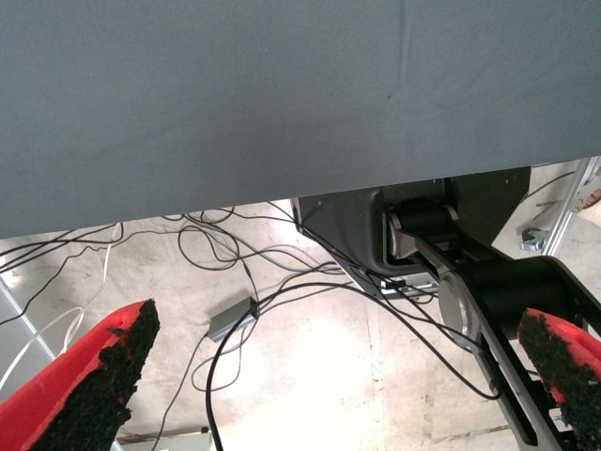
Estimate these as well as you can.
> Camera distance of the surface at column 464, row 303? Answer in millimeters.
544 millimeters
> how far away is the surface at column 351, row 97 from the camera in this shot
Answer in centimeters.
24.0 centimeters
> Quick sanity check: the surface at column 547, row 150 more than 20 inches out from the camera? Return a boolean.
False
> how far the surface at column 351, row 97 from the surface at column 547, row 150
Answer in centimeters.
15.8 centimeters
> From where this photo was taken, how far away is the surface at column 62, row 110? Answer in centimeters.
22.8 centimeters
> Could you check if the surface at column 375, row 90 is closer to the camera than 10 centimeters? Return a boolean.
False
